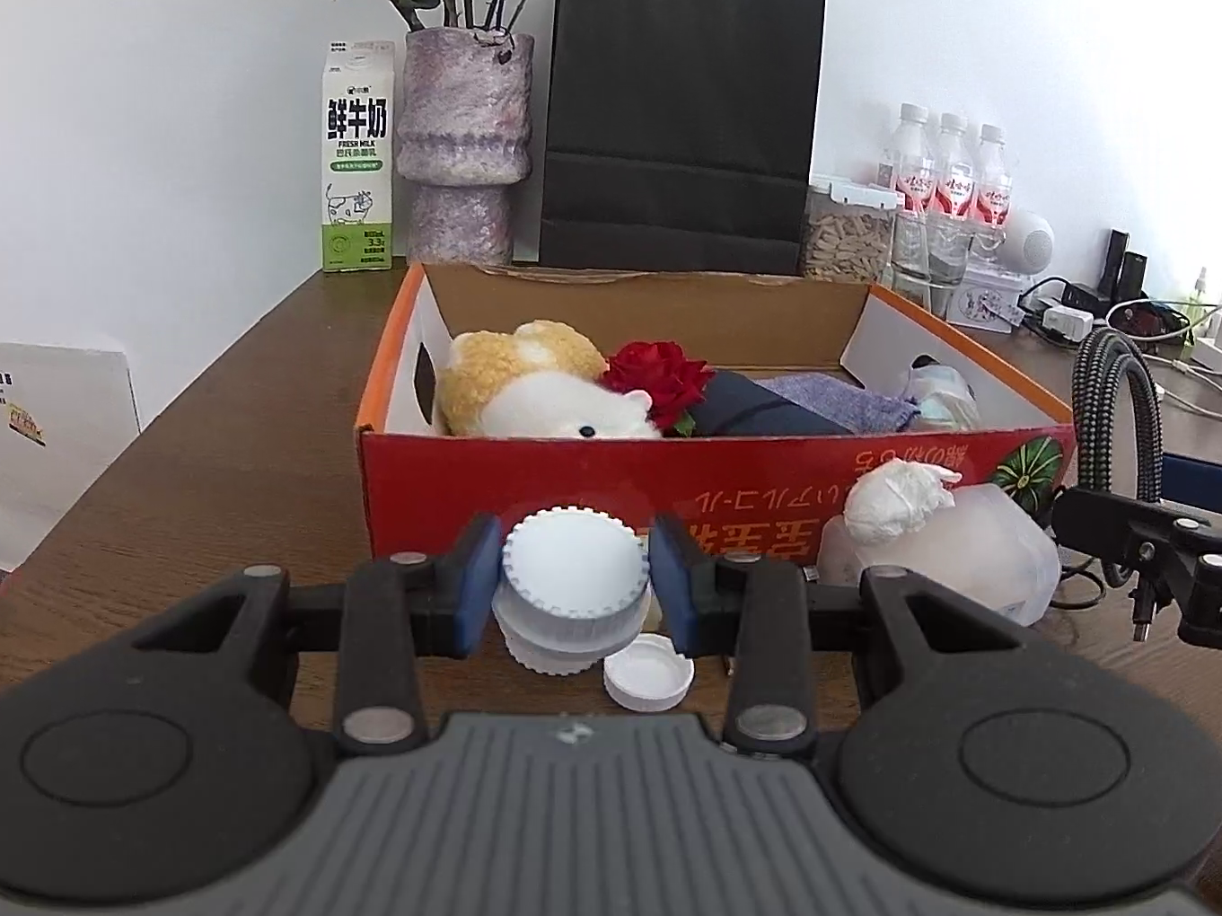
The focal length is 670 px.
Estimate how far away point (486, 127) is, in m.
0.583
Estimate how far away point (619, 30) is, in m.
0.568
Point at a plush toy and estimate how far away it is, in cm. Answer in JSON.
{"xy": [525, 381], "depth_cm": 30.9}
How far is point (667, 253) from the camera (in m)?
0.636
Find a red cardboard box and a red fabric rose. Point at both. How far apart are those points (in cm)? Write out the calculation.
Red cardboard box: at (744, 494), depth ~ 23.9 cm
Red fabric rose: at (654, 368), depth ~ 33.5 cm
Gap across the image ~ 5.1 cm
Depth gap = 33.5 - 23.9 = 9.6 cm
Distance = sqrt(gap across the image**2 + depth gap**2) = sqrt(5.1**2 + 9.6**2) = 10.9 cm
